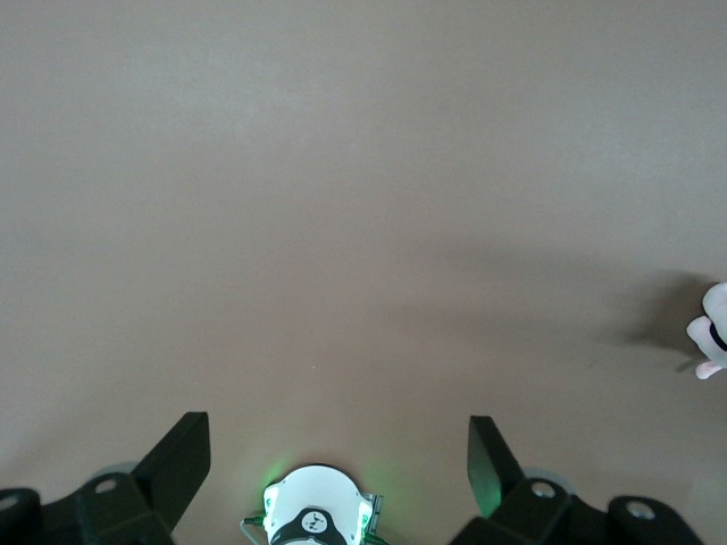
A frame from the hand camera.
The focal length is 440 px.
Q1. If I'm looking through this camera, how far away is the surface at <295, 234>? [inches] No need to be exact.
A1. 25 in

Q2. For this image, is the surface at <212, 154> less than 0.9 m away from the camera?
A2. Yes

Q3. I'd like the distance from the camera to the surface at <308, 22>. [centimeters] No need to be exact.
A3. 56 cm

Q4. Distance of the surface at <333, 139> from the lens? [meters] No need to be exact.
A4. 0.60 m

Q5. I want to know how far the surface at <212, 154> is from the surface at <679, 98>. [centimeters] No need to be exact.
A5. 62 cm

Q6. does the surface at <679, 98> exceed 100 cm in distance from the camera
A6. No

